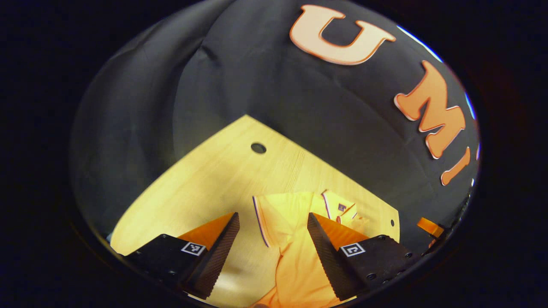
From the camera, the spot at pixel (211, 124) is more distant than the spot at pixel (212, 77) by 15 centimetres.
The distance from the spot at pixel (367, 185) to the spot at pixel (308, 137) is 37 centimetres.
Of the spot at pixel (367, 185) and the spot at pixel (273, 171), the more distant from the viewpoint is the spot at pixel (367, 185).
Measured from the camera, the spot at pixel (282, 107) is 48 centimetres away.
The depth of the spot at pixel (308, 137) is 51 centimetres.
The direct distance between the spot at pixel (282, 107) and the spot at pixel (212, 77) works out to 31 centimetres.
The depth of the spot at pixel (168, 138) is 52 centimetres.
